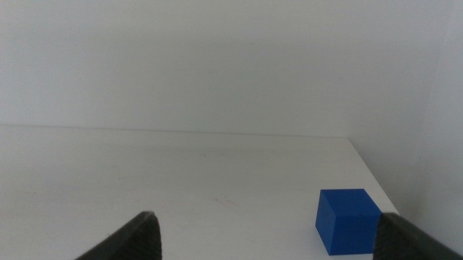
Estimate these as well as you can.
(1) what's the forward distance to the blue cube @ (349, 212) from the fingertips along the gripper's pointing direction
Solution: 213 millimeters
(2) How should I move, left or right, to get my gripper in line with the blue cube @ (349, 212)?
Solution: Right
